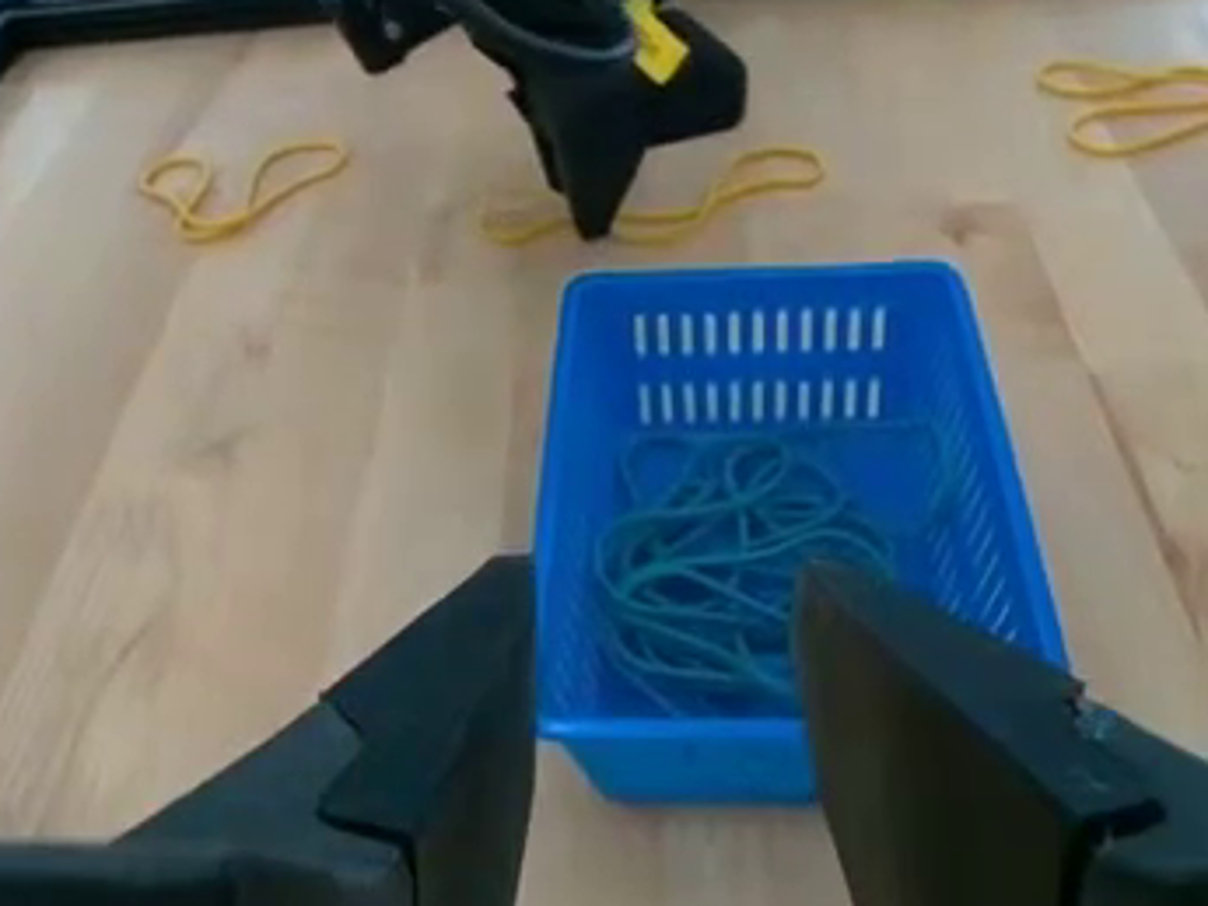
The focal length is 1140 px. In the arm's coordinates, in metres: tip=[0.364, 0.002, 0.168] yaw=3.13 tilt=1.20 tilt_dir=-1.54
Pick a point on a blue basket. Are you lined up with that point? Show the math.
Blue basket: pixel (817, 358)
Spot straight below the gripper: below the picture
Offset right in the picture ≈ 0.052 m
Offset up in the picture ≈ 0.200 m
Picture right, in the arm's axes = (cos(yaw), sin(yaw)) = (cos(3.13), sin(3.13)) = (-1.000, 0.012)
Picture up, in the arm's axes = (-sin(yaw), cos(yaw)) = (-0.012, -1.000)
Move = offset right × picture right + offset up × picture up = 0.052 × (-1.000, 0.012) + 0.200 × (-0.012, -1.000) = (-0.054, -0.199) m
New position = tip + move = (0.364, 0.002) + (-0.054, -0.199) = (0.310, -0.197) m
Length of the move = √((-0.054)² + (-0.199)²) = 0.206 m
Lined up (within 0.02 m)? 0.206 ≥ 0.02, so no
